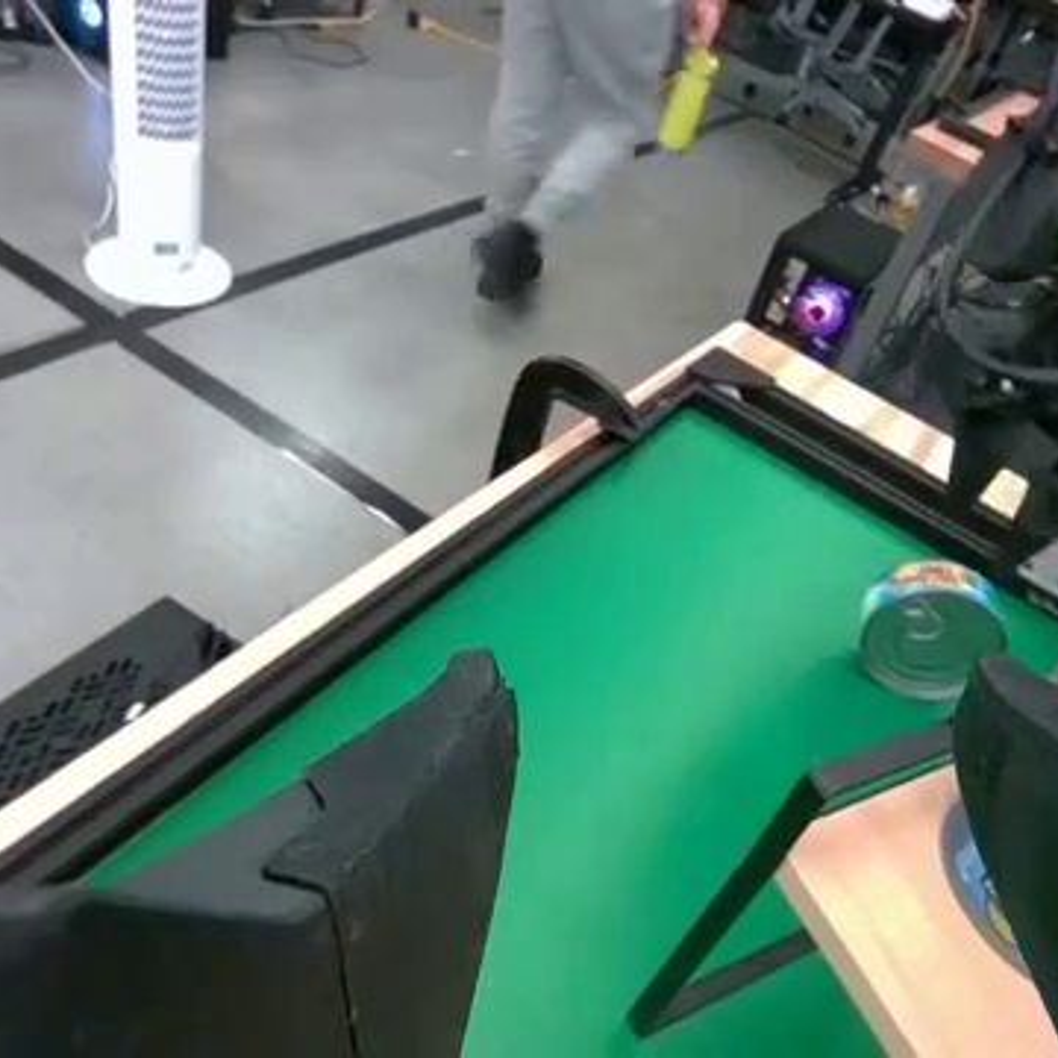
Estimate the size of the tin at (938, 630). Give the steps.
Actual size ≈ 8.3 cm
Opposite edges: (862, 630), (1003, 630)
Size in the image = 1003 - 862 = 141 px
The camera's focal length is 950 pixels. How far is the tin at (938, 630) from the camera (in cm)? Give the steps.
Depth = focal length × actual size / size in the image = 950 × 8.3 / 141 = 55.9 cm
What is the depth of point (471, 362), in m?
2.267
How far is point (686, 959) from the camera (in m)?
0.350
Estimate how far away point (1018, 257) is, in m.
0.416
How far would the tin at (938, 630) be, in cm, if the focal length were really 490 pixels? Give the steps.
Depth = focal length × actual size / size in the image = 490 × 8.3 / 141 = 28.8 cm
